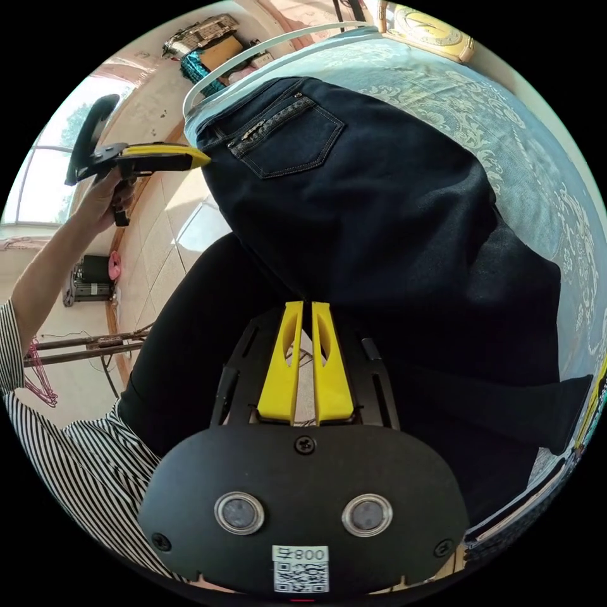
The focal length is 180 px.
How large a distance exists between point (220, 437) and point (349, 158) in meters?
0.171

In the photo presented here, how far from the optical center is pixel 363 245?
0.108 meters

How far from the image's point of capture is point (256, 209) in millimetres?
129

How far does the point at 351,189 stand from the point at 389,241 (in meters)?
0.045

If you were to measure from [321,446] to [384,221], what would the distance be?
120mm

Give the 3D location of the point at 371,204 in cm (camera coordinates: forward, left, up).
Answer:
(10.2, -4.4, 6.9)

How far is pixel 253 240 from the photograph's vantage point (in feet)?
0.458

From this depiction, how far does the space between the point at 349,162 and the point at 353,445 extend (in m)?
0.158

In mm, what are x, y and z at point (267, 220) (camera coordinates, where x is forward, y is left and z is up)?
(129, 30, 70)

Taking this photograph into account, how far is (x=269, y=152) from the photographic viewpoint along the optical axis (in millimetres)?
120

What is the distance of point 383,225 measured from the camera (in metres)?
0.100

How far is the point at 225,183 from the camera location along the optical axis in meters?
0.133

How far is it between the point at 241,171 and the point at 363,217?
0.124 meters

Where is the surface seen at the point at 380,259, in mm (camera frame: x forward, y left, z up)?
(107, -49, 32)

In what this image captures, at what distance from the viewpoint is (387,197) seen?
9.6 cm

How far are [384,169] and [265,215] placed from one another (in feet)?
0.324

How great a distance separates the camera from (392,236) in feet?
0.330

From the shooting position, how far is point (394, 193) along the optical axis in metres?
0.095
